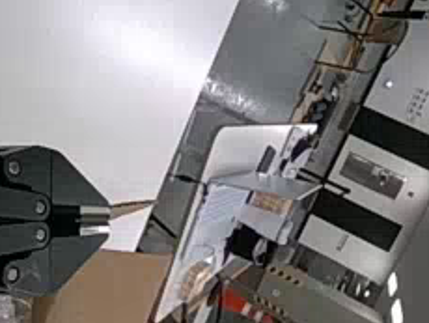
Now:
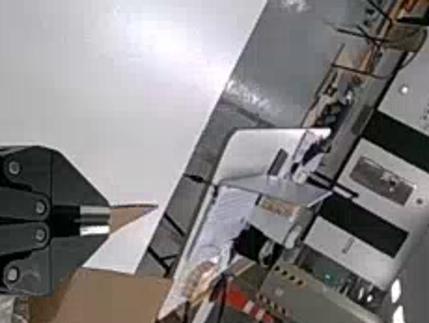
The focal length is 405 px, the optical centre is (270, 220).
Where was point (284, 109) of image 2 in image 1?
[269, 107]
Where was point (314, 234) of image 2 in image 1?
[308, 232]
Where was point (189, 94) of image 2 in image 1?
[169, 92]
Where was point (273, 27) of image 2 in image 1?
[254, 26]
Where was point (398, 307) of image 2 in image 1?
[395, 300]
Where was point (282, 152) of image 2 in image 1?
[270, 148]
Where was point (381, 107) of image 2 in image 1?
[367, 102]
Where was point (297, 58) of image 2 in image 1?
[280, 57]
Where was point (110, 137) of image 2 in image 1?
[91, 131]
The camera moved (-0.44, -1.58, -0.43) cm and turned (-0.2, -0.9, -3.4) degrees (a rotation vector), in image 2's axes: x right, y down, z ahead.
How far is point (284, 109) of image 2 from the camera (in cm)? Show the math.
Same point in image 1: (269, 107)
Lens distortion: small
Without the rotation = (269, 107) rotated by (0.2, 0.9, 3.4) degrees = (282, 106)
Disparity in y = 106 - 109 = -3 px, too small to triangulate
Estimated depth ≈ 370.3 cm
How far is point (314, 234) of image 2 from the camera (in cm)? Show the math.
Same point in image 1: (308, 232)
Lens distortion: small
Without the rotation = (308, 232) rotated by (0.2, 0.9, 3.4) degrees = (314, 233)
Disparity in y = 233 - 234 = -1 px, too small to triangulate
Estimated depth ≈ 1028.6 cm
